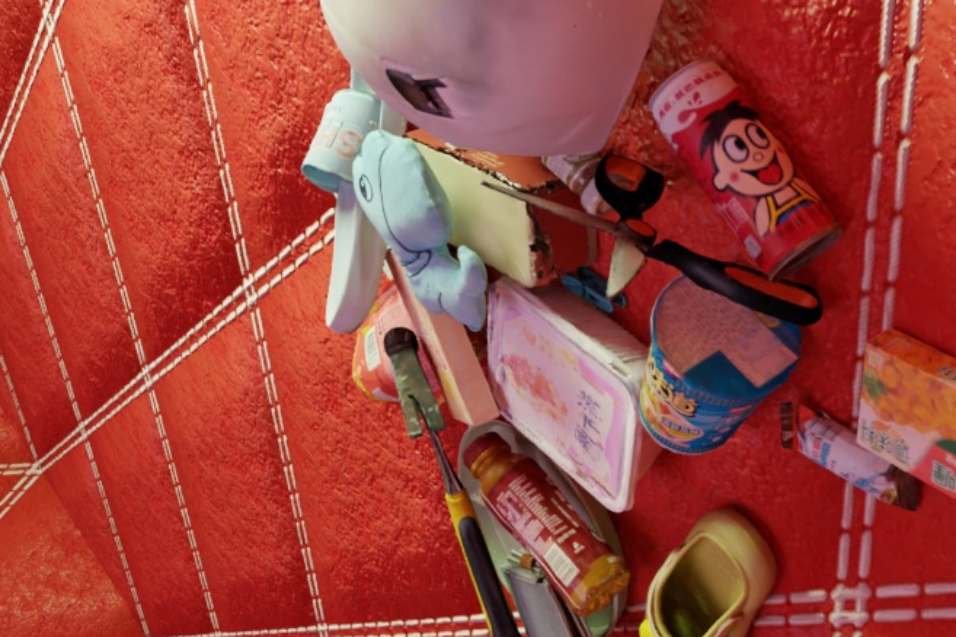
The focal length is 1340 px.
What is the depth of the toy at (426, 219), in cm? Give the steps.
Endpoints: (365, 136), (480, 329)
Actual span ≈ 16.9 cm
Span in pixels = sqrt((480 - 365)^2 + (329 - 136)^2) = 225 px
Depth = focal length * actual span / span in pixels = 1340 * 16.9 / 225 = 100.6 cm
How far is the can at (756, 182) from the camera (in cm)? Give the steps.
Endpoints: (675, 72), (810, 260)
Actual span ≈ 13.9 cm
Span in pixels = sqrt((810 - 675)^2 + (260 - 72)^2) = 231 px
Depth = focal length * actual span / span in pixels = 1340 * 13.9 / 231 = 80.6 cm
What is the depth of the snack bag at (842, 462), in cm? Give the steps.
Endpoints: (780, 416), (920, 495)
Actual span ≈ 10.3 cm
Span in pixels = sqrt((920 - 780)^2 + (495 - 416)^2) = 161 px
Depth = focal length * actual span / span in pixels = 1340 * 10.3 / 161 = 85.7 cm
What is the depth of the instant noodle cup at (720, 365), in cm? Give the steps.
Endpoints: (738, 303), (673, 452)
Actual span ≈ 10.8 cm
Span in pixels = sqrt((738 - 673)^2 + (452 - 303)^2) = 163 px
Depth = focal length * actual span / span in pixels = 1340 * 10.8 / 163 = 88.8 cm
